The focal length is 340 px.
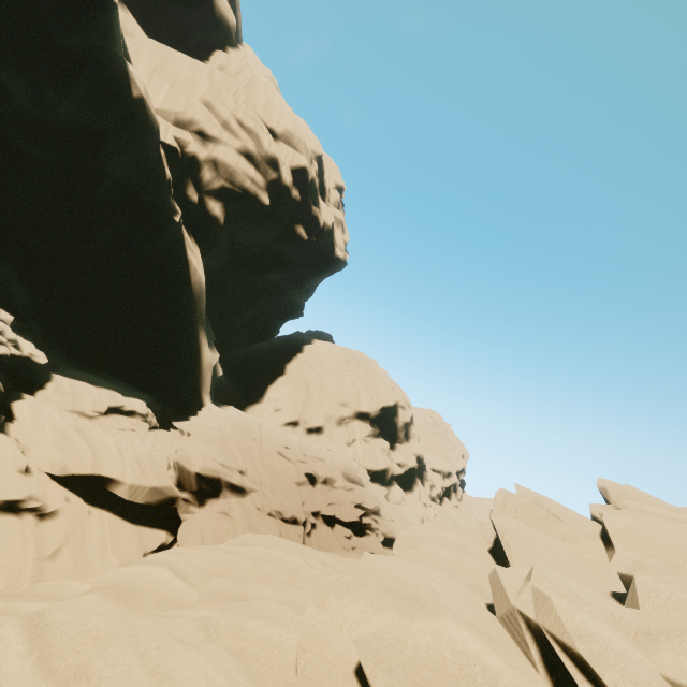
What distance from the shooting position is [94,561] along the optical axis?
8.96 metres

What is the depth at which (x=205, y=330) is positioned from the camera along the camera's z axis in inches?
867

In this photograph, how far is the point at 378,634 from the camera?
98.1 inches

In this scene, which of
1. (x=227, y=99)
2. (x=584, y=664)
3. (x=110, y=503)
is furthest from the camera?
(x=227, y=99)

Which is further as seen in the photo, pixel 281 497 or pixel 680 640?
pixel 281 497

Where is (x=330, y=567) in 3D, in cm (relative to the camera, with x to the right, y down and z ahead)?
(-23, 379, 582)

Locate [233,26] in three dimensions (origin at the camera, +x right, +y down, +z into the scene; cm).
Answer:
(-1112, -3206, 3472)

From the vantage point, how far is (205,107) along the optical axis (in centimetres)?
2361

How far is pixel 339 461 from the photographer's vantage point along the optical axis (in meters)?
21.5

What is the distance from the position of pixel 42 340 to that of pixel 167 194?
933 centimetres

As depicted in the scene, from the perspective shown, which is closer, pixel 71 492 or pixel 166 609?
pixel 166 609

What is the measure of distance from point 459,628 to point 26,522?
413 inches

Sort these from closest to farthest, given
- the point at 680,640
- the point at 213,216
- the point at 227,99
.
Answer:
the point at 680,640
the point at 213,216
the point at 227,99

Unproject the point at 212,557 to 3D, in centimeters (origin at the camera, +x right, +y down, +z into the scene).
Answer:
(-213, 347, 557)

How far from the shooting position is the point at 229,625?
307 cm

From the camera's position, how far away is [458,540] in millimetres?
4902

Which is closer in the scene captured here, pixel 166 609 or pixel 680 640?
pixel 680 640

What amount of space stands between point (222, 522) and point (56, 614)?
10.9 m

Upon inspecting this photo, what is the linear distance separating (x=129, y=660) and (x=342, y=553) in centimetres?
1146

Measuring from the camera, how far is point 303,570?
206 inches

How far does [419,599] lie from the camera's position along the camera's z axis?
2.89m

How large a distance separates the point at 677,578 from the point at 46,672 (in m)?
4.85

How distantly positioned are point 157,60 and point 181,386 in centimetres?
2236
